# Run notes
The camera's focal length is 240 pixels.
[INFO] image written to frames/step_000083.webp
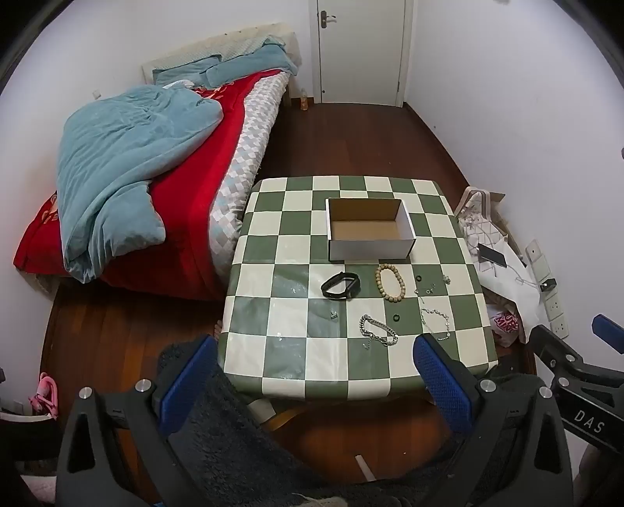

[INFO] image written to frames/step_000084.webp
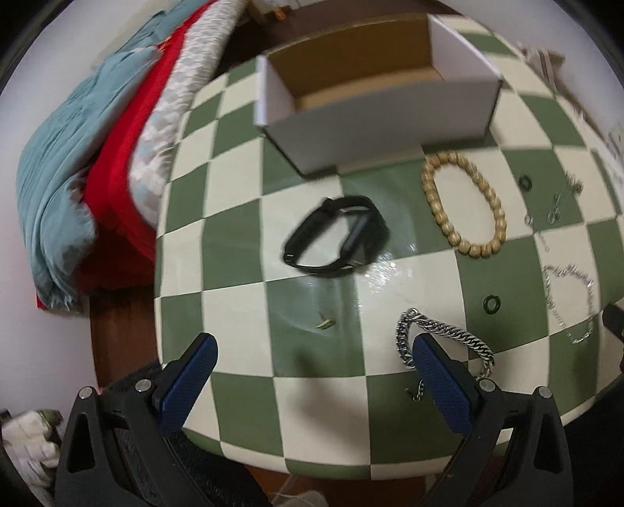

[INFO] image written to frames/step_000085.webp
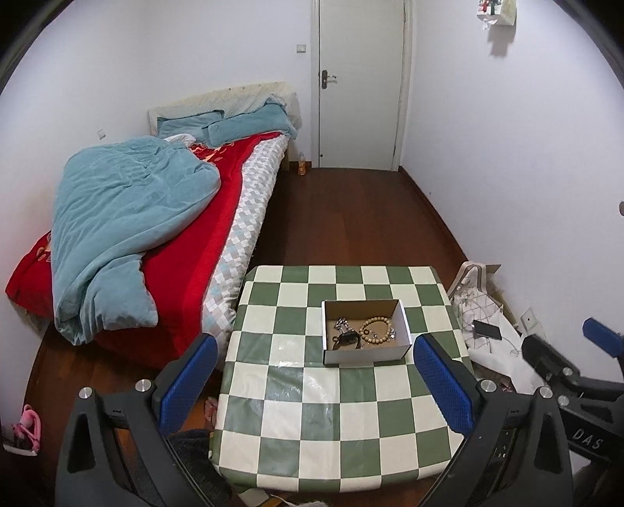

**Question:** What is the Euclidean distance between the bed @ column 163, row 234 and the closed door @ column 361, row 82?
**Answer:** My estimate is 211.4 centimetres.

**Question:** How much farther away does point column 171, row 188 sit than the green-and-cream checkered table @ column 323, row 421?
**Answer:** Point column 171, row 188 sits 37.4 centimetres further back.

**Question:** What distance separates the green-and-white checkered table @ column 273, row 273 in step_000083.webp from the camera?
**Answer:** 49.9 centimetres or so.

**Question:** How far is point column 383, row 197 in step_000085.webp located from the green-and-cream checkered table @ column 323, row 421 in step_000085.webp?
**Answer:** That's roughly 185.4 centimetres.

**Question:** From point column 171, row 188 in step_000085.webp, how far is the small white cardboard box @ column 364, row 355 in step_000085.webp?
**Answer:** Straight line: 85.2 centimetres.

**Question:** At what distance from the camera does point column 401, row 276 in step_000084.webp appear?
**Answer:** I'd say 15.9 centimetres.

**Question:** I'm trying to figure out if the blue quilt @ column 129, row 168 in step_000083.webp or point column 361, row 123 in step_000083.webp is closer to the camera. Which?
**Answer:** Pretty sure it's the blue quilt @ column 129, row 168 in step_000083.webp.

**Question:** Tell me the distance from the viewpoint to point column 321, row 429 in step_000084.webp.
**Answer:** It's roughly 15.6 centimetres from the lens.

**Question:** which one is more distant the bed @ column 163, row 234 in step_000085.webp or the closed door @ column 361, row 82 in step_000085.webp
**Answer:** The closed door.

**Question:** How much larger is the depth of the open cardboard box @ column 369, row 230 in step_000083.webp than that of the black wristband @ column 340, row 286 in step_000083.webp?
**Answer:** Looks like 7.4 centimetres.

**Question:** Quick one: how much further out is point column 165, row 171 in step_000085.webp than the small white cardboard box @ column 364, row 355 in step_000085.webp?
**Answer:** The gap is 36.2 centimetres.

